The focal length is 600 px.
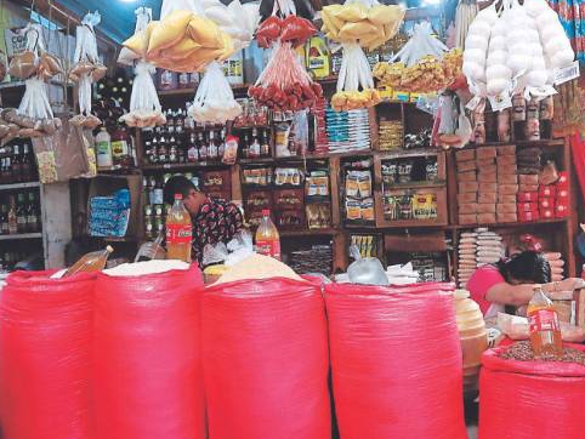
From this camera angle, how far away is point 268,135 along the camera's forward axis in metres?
5.22

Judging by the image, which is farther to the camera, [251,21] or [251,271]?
[251,21]

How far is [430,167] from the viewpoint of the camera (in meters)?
4.91

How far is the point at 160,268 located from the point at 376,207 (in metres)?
3.32

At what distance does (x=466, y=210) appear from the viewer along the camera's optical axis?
4.85m

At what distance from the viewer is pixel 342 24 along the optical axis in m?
2.52

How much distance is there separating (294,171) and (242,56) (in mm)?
1105

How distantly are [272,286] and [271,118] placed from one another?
3664mm

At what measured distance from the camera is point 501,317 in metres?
2.20

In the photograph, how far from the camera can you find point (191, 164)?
5.21 m

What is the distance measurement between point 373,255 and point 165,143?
81.7 inches

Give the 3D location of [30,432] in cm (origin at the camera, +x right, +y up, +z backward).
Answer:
(-78, -64, -176)

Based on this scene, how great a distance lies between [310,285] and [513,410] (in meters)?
0.61

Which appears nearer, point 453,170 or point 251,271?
point 251,271

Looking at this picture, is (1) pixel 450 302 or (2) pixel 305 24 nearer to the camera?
(1) pixel 450 302

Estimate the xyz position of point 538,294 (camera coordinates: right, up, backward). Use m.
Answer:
(0.76, -0.23, -1.86)

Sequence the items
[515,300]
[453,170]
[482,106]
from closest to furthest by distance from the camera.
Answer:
[482,106] → [515,300] → [453,170]

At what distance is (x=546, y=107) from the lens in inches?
179

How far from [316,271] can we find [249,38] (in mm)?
2851

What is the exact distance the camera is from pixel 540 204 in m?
4.78

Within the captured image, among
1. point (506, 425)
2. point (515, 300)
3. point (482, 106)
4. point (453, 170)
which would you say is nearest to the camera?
point (506, 425)

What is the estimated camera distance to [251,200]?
17.4ft

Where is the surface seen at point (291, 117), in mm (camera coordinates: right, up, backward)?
(-6, 867, -5056)
